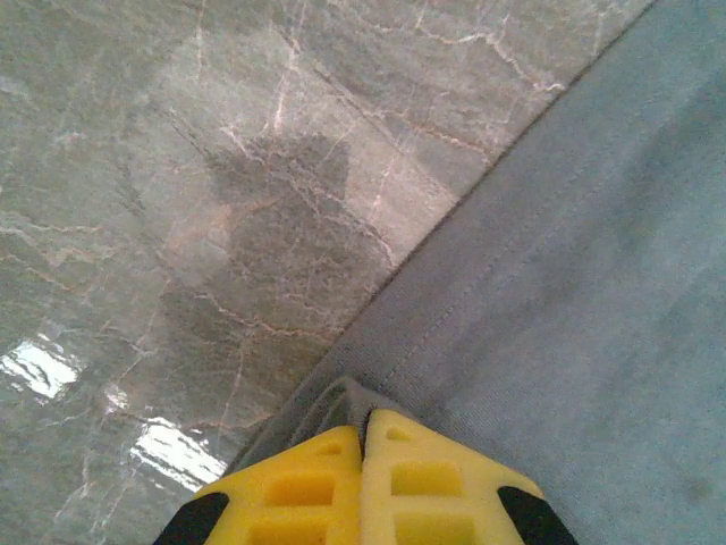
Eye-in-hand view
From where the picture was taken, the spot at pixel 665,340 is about 12.3 cm away.
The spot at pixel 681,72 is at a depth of 10.9 cm.
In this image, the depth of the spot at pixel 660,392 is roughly 12.5 cm.
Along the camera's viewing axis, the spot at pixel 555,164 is 10.8 cm out.
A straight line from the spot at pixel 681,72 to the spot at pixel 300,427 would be 12.8 cm long.
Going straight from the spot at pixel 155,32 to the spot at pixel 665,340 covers 14.7 cm.
